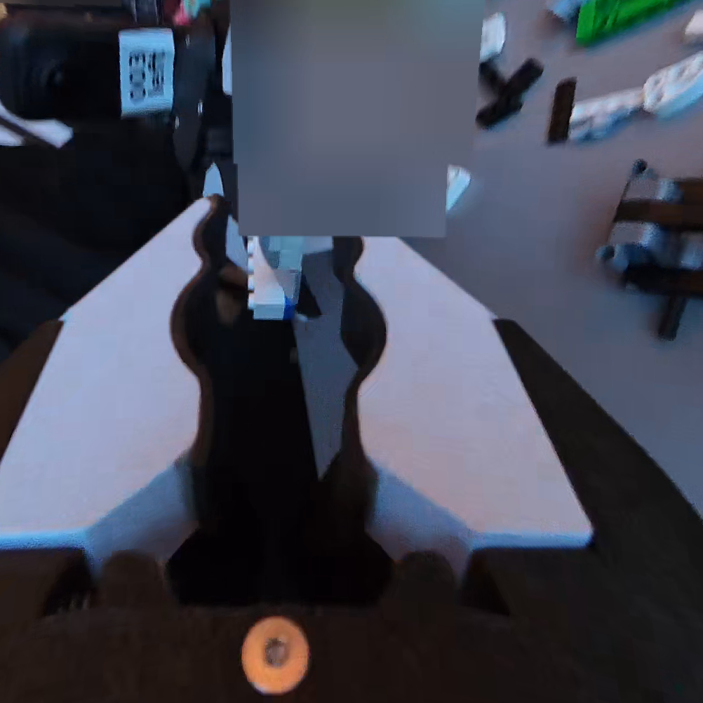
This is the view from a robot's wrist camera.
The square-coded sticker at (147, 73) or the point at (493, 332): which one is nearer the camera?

point at (493, 332)

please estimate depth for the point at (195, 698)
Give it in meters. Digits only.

0.051

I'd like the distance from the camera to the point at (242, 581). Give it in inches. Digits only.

11.7

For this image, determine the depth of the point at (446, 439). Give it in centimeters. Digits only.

7.8

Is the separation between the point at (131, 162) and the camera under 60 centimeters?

Yes.

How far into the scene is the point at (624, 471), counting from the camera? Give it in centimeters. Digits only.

7.8

